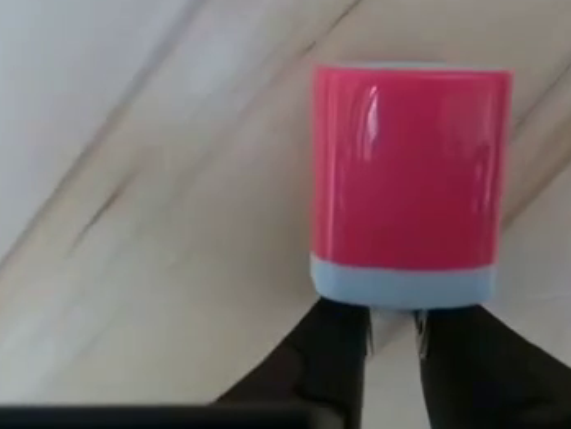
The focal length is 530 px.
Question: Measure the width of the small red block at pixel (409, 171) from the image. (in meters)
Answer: 0.029 m

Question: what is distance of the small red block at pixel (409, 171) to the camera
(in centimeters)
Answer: 7.9 cm

